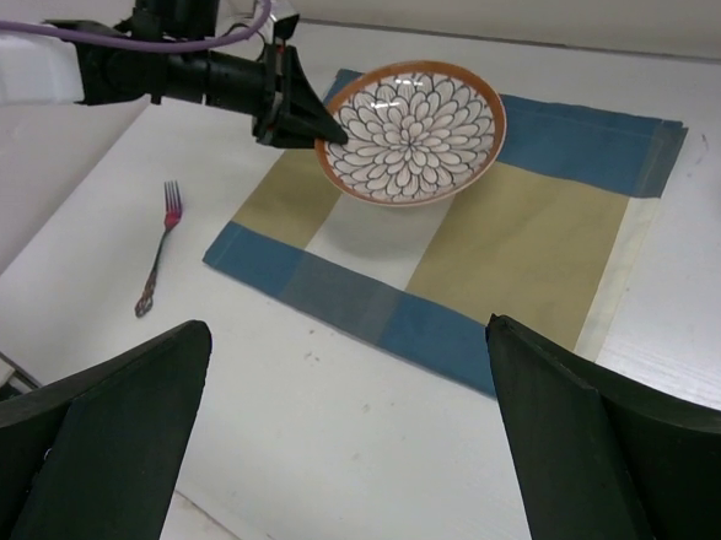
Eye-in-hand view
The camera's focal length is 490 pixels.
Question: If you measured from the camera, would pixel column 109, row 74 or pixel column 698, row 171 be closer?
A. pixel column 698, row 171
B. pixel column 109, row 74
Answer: B. pixel column 109, row 74

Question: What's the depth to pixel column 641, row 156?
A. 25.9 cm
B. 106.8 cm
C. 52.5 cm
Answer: C. 52.5 cm

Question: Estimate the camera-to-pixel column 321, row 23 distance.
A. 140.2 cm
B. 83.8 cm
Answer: B. 83.8 cm

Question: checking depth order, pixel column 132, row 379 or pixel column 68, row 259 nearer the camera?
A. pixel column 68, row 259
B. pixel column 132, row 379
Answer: B. pixel column 132, row 379

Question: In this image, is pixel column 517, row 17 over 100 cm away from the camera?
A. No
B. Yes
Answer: A. No

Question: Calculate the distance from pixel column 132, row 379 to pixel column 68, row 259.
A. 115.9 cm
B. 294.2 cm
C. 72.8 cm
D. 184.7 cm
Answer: C. 72.8 cm

